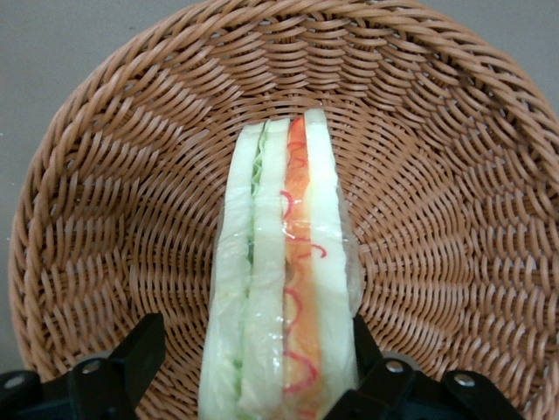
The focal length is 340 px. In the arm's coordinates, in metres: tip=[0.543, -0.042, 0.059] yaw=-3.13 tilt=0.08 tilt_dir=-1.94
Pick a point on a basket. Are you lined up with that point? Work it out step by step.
Basket: pixel (445, 135)
Where the gripper would land: (256, 323)
Offset right in the picture: about 0.107 m
Offset up in the picture: about 0.094 m
Picture right, in the arm's axes = (cos(yaw), sin(yaw)) = (cos(-3.13), sin(-3.13)) = (-1.000, -0.012)
Picture up, in the arm's axes = (-sin(yaw), cos(yaw)) = (0.012, -1.000)
Move = offset right * picture right + offset up * picture up = 0.107 * (-1.000, -0.012) + 0.094 * (0.012, -1.000) = (-0.106, -0.095) m
Goal = tip + move = (0.543, -0.042) + (-0.106, -0.095) = (0.437, -0.137) m
Distance to move = sqrt((-0.106)^2 + (-0.095)^2) = 0.142 m
Lined up (within 0.02 m)? 0.142 >= 0.02, so no
